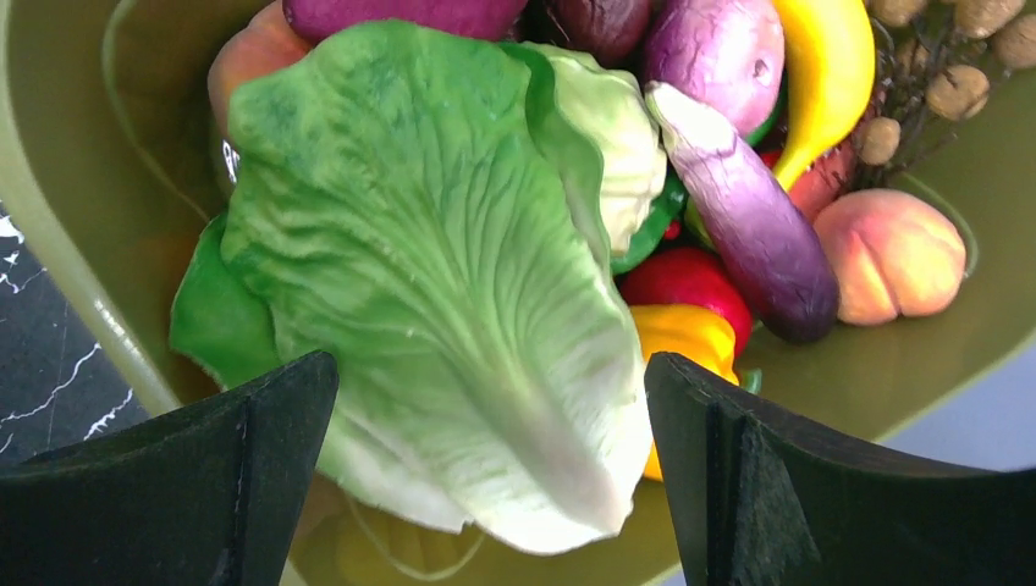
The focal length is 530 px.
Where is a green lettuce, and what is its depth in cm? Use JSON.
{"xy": [441, 270], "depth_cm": 13.9}
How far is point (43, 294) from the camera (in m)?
0.26
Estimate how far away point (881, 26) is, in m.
0.25
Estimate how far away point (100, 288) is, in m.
0.12
